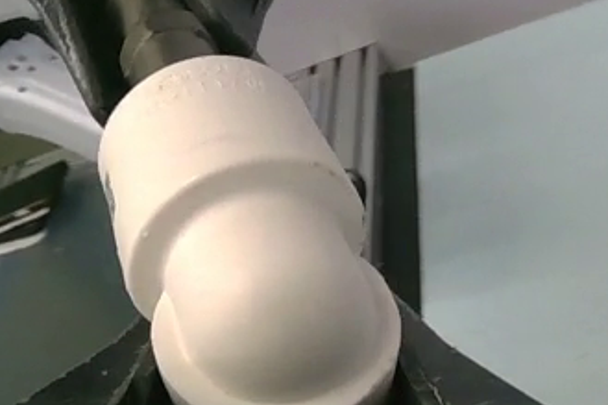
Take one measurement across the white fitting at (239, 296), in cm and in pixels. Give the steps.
Real span ~ 3.1 cm
Opposite edges: (152, 325), (360, 258)
Apparent span = sqrt((360 - 152)**2 + (325 - 258)**2) = 219 px
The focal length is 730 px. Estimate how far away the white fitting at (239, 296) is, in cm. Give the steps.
Depth = focal length * real span / apparent span = 730 * 3.1 / 219 = 10.3 cm
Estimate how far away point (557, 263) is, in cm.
46.4
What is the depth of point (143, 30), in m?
0.164
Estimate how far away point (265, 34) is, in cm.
76.0
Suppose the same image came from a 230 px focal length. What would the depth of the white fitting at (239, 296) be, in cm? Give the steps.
Depth = focal length * real span / apparent span = 230 * 3.1 / 219 = 3.3 cm
